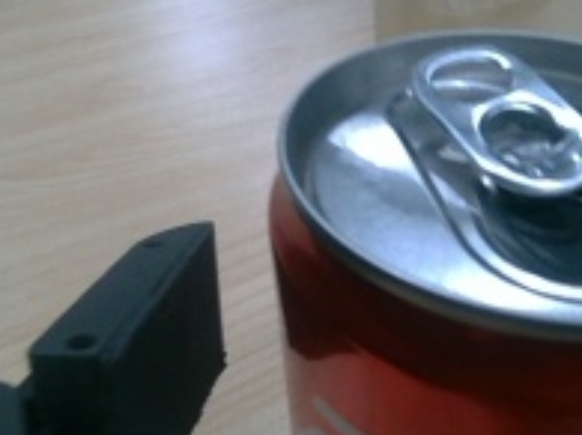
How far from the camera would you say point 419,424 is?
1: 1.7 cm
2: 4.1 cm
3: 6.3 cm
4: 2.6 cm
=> 3: 6.3 cm
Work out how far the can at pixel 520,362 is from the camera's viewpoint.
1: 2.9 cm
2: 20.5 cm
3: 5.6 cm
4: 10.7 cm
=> 3: 5.6 cm
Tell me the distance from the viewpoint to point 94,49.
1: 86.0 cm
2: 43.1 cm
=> 2: 43.1 cm
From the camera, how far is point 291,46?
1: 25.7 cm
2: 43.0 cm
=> 2: 43.0 cm
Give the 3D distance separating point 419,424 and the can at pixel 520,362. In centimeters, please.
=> 1.3 cm
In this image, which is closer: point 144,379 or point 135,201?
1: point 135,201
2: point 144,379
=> 2: point 144,379
